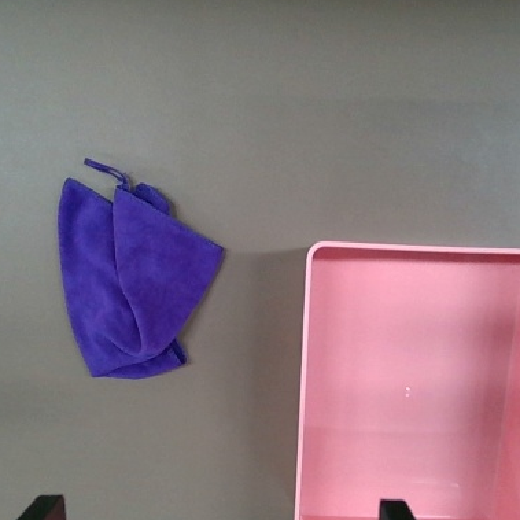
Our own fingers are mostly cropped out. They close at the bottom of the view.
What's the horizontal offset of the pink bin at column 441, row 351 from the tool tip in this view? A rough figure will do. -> Right: 203 millimetres
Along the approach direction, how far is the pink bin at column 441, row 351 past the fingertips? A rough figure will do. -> ~394 millimetres
